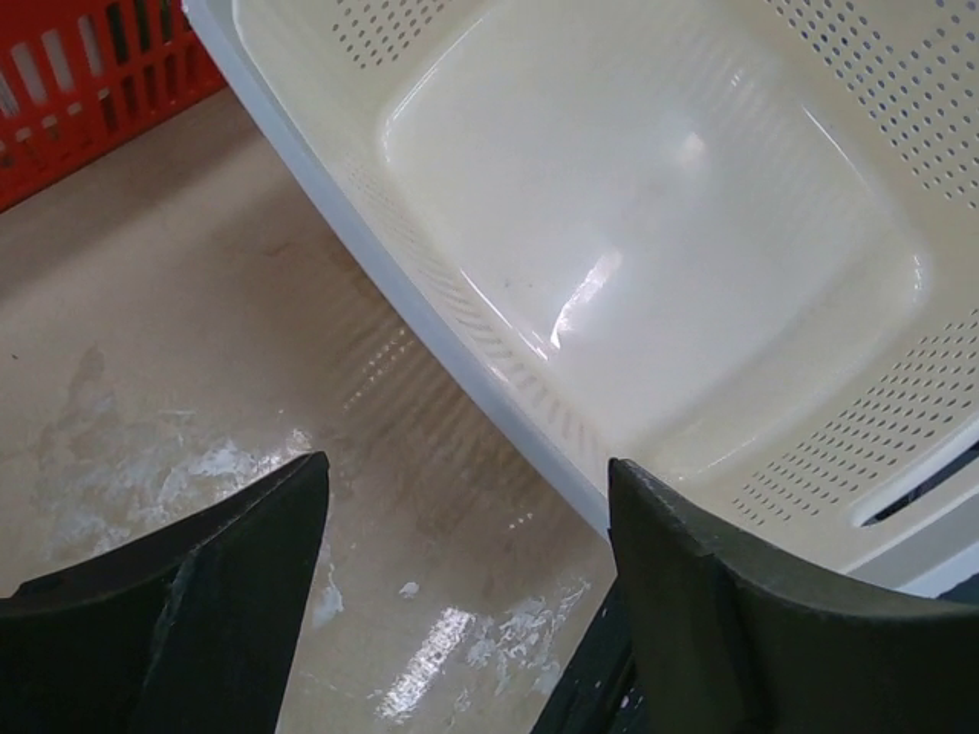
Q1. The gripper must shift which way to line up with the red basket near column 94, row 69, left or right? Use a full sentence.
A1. Relative to the end effector, the red basket near column 94, row 69 falls on the left.

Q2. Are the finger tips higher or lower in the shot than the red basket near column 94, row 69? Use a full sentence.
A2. In the shot, the finger tips appear lower than the red basket near column 94, row 69.

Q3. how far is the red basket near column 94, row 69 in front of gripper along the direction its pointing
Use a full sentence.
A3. In the pointing direction, the distance still to close between the jaws and the red basket near column 94, row 69 is 9.7 inches.

